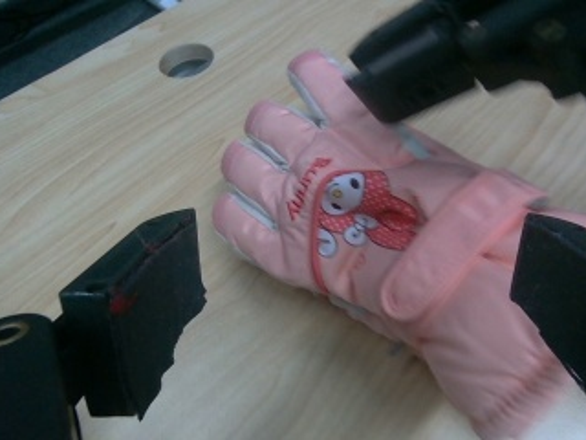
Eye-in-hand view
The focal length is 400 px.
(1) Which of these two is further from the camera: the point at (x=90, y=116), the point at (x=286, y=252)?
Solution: The point at (x=90, y=116)
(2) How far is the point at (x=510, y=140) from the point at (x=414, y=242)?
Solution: 0.19 meters
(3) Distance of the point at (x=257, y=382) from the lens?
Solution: 0.21 meters
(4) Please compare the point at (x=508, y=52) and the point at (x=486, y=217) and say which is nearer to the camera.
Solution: The point at (x=508, y=52)
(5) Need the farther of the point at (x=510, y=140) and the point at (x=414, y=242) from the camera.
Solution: The point at (x=510, y=140)
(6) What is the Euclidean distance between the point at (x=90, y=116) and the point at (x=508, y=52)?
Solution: 0.33 meters
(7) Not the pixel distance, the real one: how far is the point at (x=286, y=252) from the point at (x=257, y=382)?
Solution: 0.08 meters
